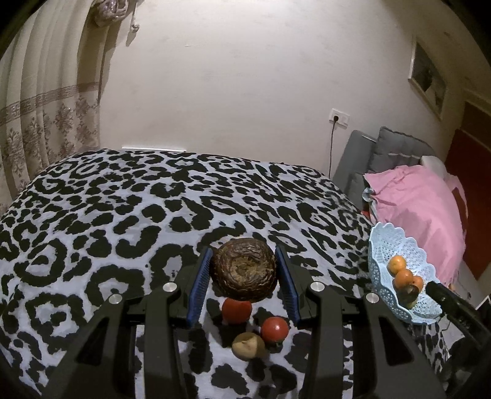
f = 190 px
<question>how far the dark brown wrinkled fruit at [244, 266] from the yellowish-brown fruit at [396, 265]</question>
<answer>Around 32 centimeters, point to point.</answer>
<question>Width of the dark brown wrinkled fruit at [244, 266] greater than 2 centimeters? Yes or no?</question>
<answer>Yes</answer>
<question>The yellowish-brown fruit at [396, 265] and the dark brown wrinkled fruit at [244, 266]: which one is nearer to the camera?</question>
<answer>The dark brown wrinkled fruit is in front.</answer>
